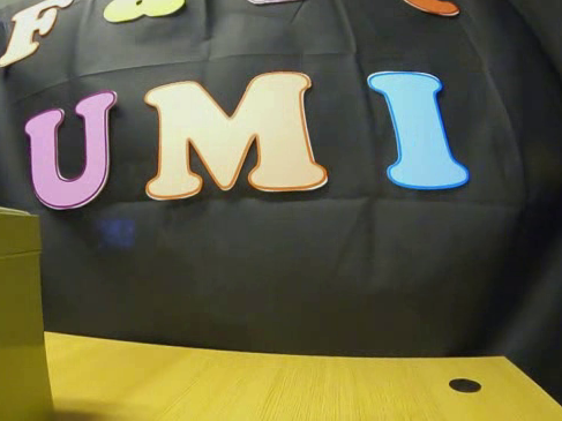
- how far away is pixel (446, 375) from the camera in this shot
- ~53.5 cm.
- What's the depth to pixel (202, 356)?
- ~62.0 cm.
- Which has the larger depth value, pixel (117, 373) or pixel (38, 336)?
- Pixel (117, 373).
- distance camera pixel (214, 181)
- ~73.1 cm.
